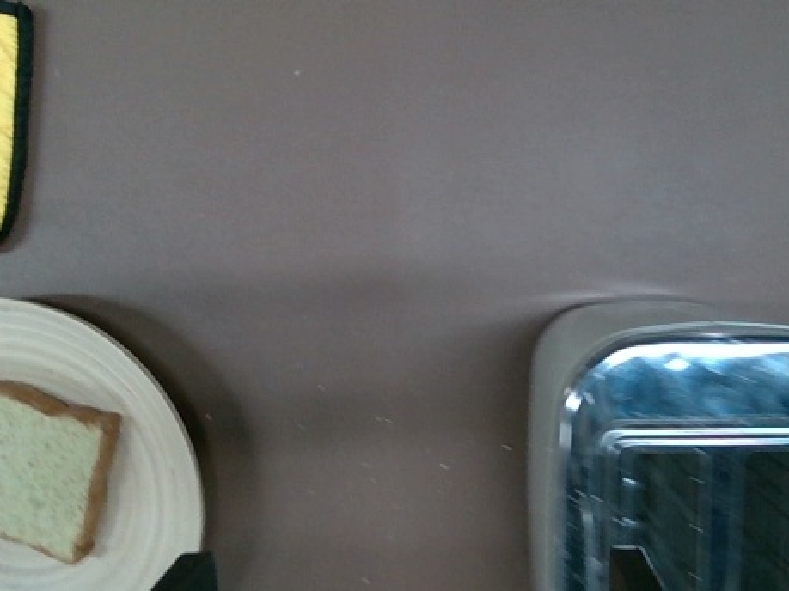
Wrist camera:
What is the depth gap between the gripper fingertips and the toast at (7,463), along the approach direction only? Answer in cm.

30.8 cm.

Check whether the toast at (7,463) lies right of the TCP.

No.

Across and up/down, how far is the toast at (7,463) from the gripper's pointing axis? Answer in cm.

Left: 31.1 cm, down: 8.0 cm.

